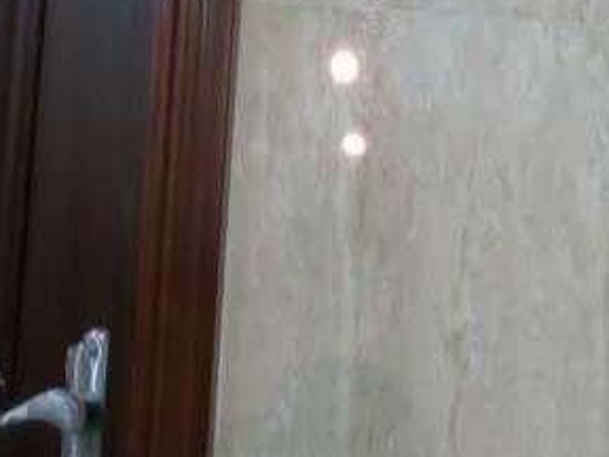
Q: Could you estimate how far the spot at pixel (180, 206) is from the camera in metres? Digits only.
A: 0.427
Q: Looking at this photo, what's the depth of the spot at pixel (561, 43) in metres? Digits only.
A: 0.434
Q: Please report the distance between the lens and the spot at pixel (111, 92). In metres, please. Digits only.
A: 0.556
Q: Determine whether the spot at pixel (172, 34) or the spot at pixel (104, 37) is closer to the camera.
A: spot at pixel (172, 34)
